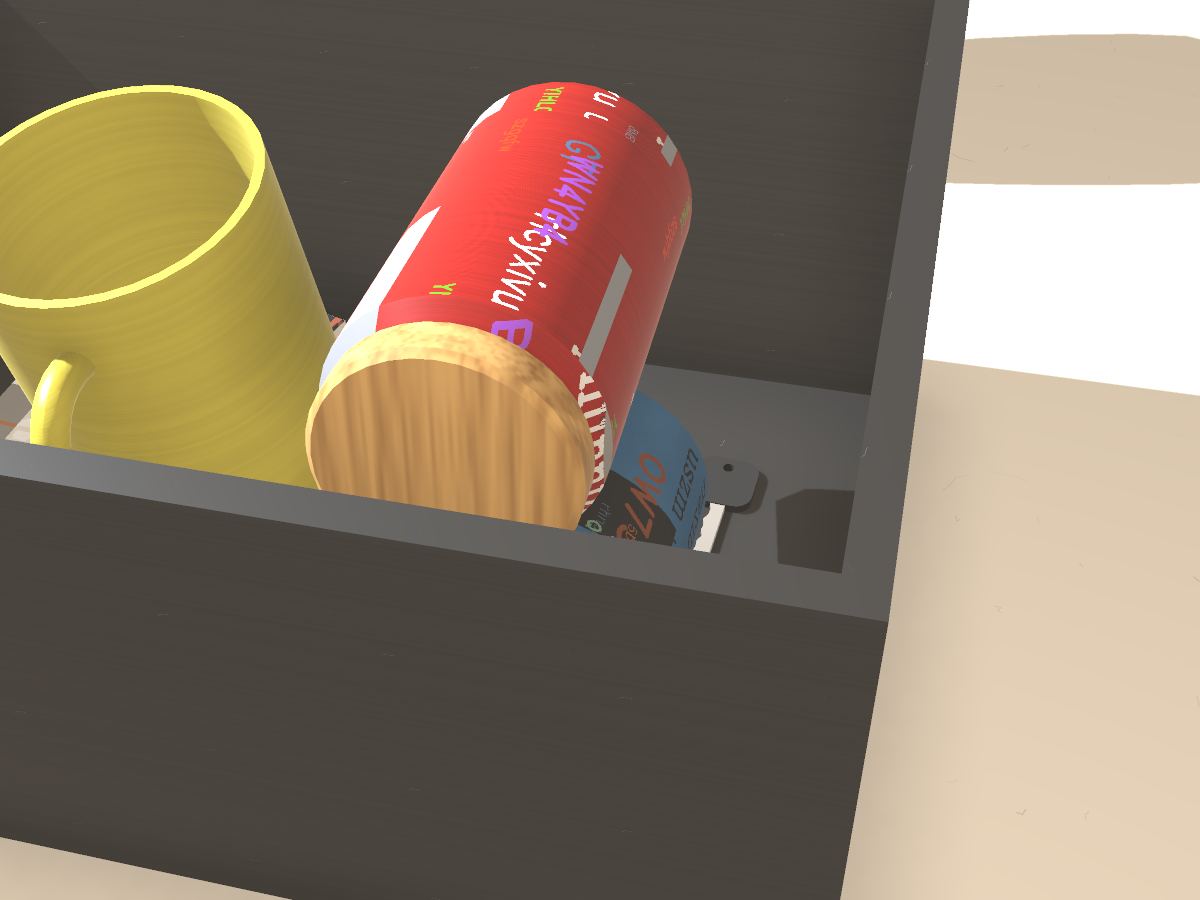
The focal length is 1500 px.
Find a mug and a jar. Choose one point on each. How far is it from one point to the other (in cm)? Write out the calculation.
Mug: pixel (181, 330), depth ≈ 39.7 cm
Jar: pixel (510, 316), depth ≈ 35.6 cm
Difference in the image plane ≈ 8.9 cm
Depth difference = 39.7 - 35.6 = 4.1 cm
Distance = √(difference in the image plane² + depth difference²) = √(8.9² + 4.1²) = 9.8 cm
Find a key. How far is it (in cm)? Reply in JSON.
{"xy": [725, 494], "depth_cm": 54.4}
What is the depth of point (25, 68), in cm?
57.0
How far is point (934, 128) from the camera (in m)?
0.416
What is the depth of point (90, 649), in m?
0.370
